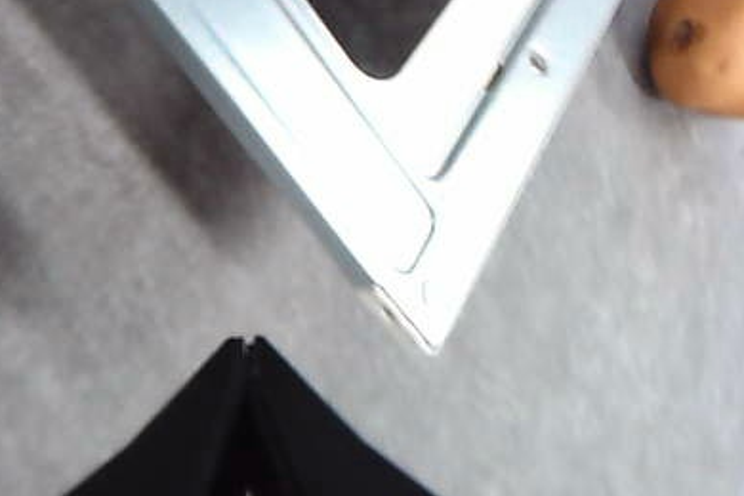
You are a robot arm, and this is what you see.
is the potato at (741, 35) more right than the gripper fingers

Yes.

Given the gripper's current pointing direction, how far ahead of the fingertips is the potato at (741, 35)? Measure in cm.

21.7

